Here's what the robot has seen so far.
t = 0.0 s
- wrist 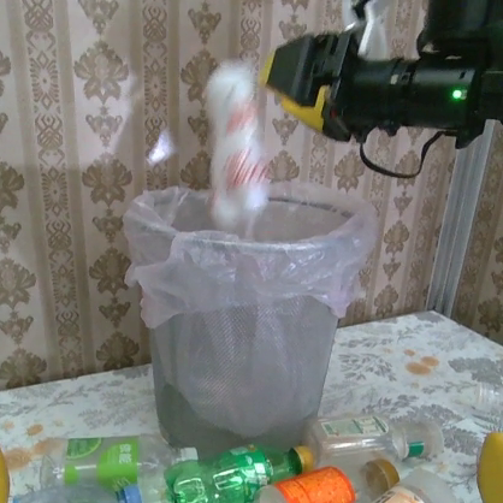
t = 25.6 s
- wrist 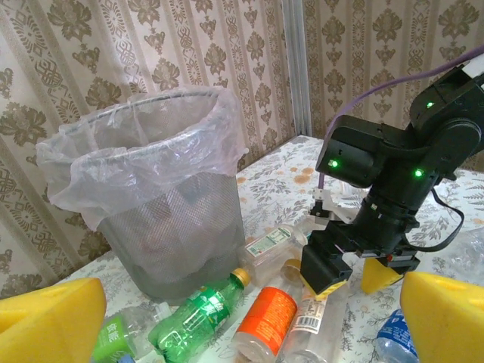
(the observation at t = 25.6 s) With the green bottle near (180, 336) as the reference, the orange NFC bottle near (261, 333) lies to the right in the picture.
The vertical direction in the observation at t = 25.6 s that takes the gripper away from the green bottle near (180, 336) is up.
